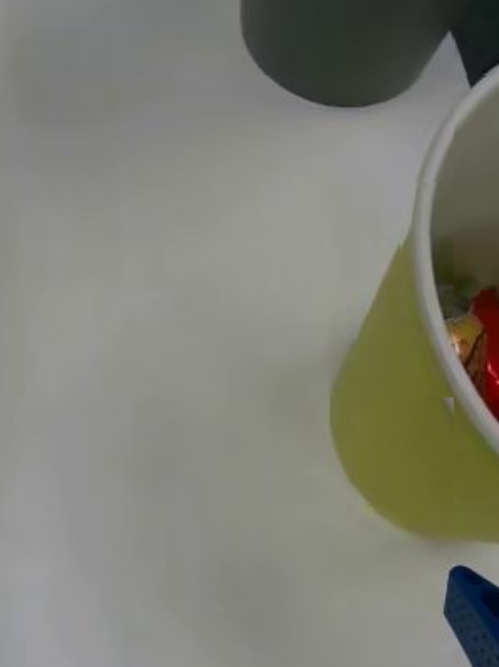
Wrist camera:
[request] Out of the point at (206, 468) and the point at (124, 66), which is closer in?
[A] the point at (206, 468)
[B] the point at (124, 66)
[reply] [A]
[request] does the point at (354, 423) sit further than 7.9 inches away from the lens
[A] No
[B] Yes
[reply] [B]
[request] 6.7 inches: is the point at (484, 260) farther than that from the camera?
[A] Yes
[B] No
[reply] [A]
[request] Seen from the camera, which is farther off, the point at (27, 98) or the point at (109, 414)?
[A] the point at (109, 414)
[B] the point at (27, 98)
[reply] [B]
